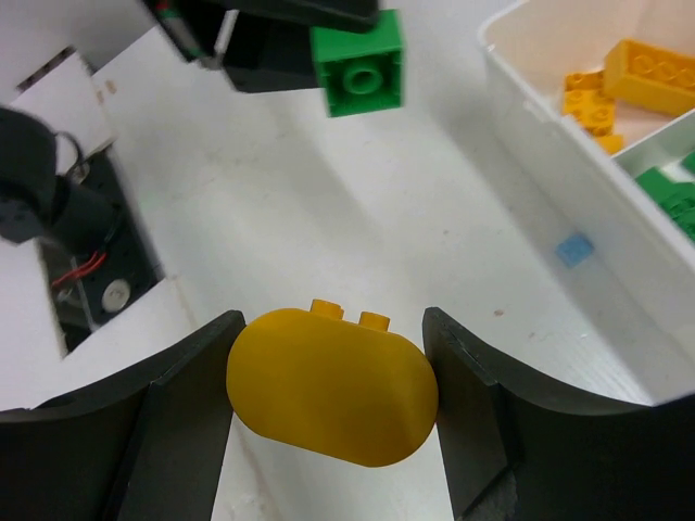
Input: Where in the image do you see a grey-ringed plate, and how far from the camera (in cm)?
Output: No grey-ringed plate in this image
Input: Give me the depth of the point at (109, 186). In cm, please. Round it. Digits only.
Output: 45
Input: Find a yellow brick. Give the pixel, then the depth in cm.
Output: (331, 389), 12 centimetres
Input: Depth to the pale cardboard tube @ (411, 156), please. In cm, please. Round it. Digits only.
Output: Not in view
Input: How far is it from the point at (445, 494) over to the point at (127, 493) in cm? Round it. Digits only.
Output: 24
